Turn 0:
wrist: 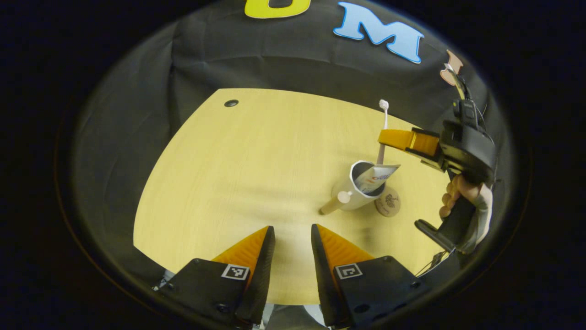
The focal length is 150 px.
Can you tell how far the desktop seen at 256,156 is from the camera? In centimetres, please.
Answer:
33.5 centimeters
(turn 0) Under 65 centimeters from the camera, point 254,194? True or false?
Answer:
true
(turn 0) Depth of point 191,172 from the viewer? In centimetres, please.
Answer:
29.3 centimeters
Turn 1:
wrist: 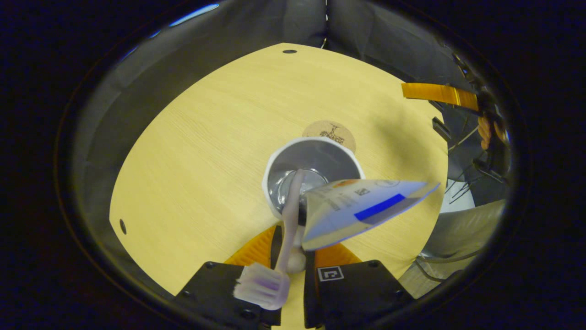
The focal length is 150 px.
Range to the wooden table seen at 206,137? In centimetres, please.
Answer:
25.9 centimeters
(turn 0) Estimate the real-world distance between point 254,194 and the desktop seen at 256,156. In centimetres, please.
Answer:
10.5 centimeters
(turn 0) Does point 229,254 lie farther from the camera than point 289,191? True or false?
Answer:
false
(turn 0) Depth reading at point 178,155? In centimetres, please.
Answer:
31.4 centimeters
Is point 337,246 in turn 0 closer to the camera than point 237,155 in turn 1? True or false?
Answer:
true
